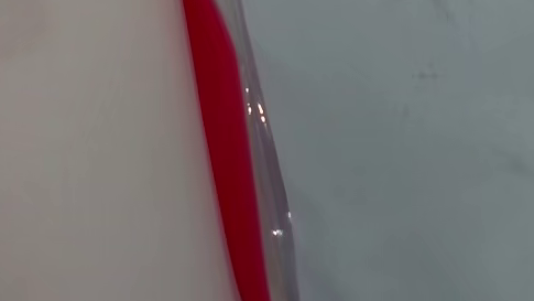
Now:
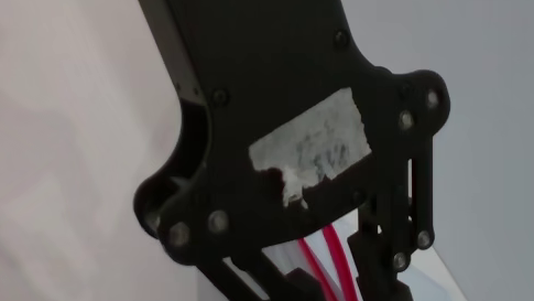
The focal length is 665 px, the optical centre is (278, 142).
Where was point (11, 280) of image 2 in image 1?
out of view
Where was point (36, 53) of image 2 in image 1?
out of view
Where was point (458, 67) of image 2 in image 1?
out of view
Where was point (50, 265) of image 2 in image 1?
out of view
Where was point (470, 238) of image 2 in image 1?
out of view
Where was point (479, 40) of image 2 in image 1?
out of view
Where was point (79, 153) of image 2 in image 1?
out of view
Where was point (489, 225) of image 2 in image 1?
out of view
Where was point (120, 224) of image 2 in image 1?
out of view
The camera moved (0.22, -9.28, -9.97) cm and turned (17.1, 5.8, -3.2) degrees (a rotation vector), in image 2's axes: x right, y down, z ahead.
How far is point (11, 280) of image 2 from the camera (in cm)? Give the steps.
Same point in image 1: out of view, so can't triangulate
Depth: about 30.6 cm
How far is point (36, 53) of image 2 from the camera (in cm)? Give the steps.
Same point in image 1: out of view, so can't triangulate
Depth: about 38.7 cm
